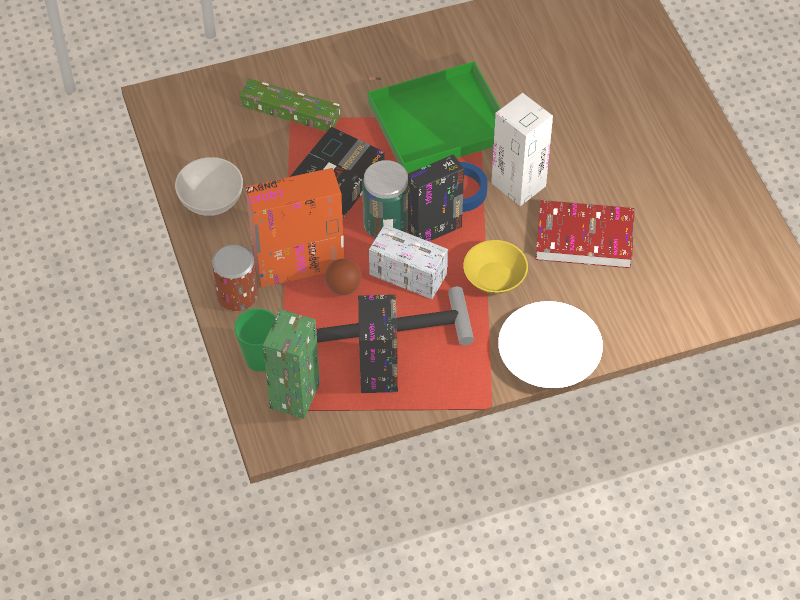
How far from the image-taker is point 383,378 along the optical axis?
10.566 ft

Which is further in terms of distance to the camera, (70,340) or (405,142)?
(70,340)

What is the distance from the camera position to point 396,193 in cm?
334.0

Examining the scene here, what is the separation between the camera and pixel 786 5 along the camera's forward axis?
4745mm

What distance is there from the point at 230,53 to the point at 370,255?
145.7 centimetres

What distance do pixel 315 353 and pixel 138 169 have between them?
1.416m

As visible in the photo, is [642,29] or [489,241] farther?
[642,29]

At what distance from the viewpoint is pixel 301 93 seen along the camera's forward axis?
3608mm

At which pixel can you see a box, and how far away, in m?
(291, 363), 3.092 m

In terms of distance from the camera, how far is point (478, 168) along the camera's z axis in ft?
11.531

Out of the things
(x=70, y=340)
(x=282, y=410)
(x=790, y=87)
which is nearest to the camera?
(x=282, y=410)

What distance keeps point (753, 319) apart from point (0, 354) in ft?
5.638

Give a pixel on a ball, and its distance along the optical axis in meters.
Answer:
(343, 277), 3.327 meters

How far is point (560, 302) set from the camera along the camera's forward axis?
334.3cm

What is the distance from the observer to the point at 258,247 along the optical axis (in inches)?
129.44

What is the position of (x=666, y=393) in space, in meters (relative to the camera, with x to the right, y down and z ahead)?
(0.583, 0.204, 4.081)

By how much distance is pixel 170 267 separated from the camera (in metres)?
4.279

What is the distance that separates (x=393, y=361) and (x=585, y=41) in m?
0.919

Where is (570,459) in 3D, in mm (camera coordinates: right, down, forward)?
(364, 341, 3986)
